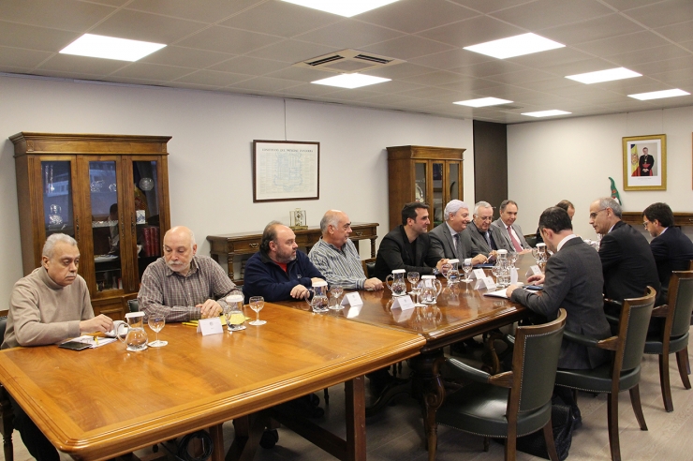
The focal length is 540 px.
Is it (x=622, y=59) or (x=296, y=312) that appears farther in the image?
(x=622, y=59)

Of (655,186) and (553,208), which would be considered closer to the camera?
(553,208)

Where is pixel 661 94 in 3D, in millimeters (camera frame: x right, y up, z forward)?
(4187, 1811, 7168)

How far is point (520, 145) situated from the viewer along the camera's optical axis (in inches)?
402

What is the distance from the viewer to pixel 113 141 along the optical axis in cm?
490

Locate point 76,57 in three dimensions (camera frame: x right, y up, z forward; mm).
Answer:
(-2142, 1370, 4277)

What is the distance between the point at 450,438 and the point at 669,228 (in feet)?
8.36

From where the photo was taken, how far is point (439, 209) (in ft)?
26.7

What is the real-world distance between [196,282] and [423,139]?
604 centimetres

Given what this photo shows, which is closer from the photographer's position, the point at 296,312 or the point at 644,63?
the point at 296,312

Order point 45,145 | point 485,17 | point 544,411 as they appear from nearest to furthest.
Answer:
point 544,411
point 485,17
point 45,145

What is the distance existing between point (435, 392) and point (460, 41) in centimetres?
285

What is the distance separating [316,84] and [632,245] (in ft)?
11.8

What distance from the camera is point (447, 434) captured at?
3.18 m

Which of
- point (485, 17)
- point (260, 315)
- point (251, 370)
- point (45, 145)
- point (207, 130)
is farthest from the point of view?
point (207, 130)

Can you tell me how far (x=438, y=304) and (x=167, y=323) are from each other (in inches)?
59.3

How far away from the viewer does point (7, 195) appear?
15.7 feet

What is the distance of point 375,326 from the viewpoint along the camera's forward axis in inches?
102

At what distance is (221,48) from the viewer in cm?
419

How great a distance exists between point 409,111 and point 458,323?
19.7ft

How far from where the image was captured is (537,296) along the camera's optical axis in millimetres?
2922

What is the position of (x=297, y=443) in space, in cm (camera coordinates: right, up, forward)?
(-28, -123, 312)

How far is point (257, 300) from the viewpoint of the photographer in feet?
8.75
